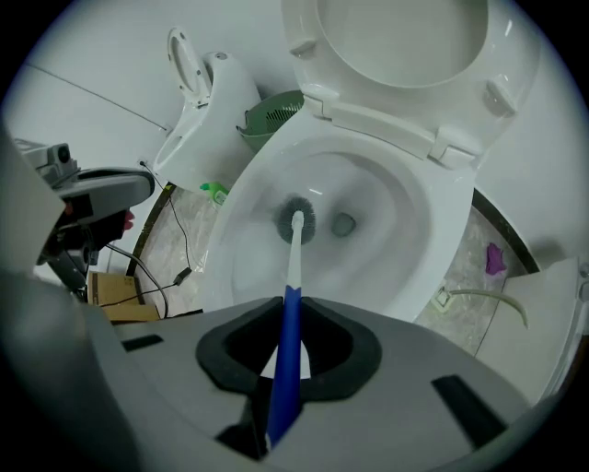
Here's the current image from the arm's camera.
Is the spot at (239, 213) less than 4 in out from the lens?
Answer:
No.
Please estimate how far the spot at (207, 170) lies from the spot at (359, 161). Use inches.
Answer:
24.8 in.
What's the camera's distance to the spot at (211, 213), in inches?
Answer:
31.9 in.
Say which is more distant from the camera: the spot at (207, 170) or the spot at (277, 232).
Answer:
The spot at (207, 170).
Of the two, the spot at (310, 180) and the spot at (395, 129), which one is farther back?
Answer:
The spot at (310, 180).
